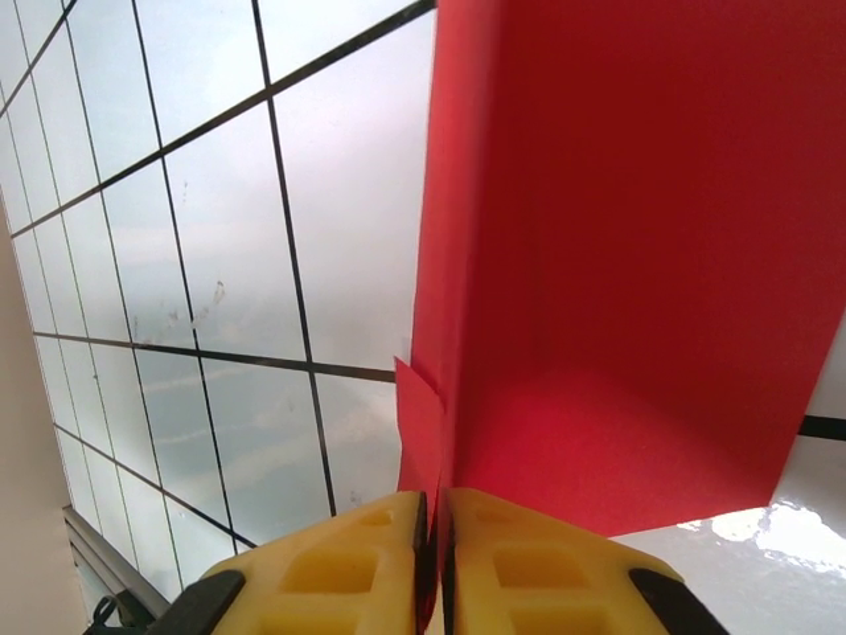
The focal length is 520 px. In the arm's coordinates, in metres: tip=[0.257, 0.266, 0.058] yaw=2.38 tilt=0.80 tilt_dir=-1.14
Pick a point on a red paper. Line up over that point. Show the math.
Red paper: at (632, 267)
Spot straight below the gripper: (554, 442)
Offset right in the picture ≈ 0.017 m
Offset up in the picture ≈ 0.042 m
Picture right, in the arm's axes = (cos(yaw), sin(yaw)) = (cos(2.38), sin(2.38)) = (-0.724, 0.690)
Picture up, in the arm's axes = (-sin(yaw), cos(yaw)) = (-0.690, -0.724)
Move = offset right × picture right + offset up × picture up = 0.017 × (-0.724, 0.690) + 0.042 × (-0.690, -0.724) = (-0.041, -0.019) m
Target = tip + move = (0.257, 0.266) + (-0.041, -0.019) = (0.216, 0.247) m
Length of the move = √((-0.041)² + (-0.019)²) = 0.045 m
Lined up to begin with (within 0.02 m)? 0.045 ≥ 0.02, so no
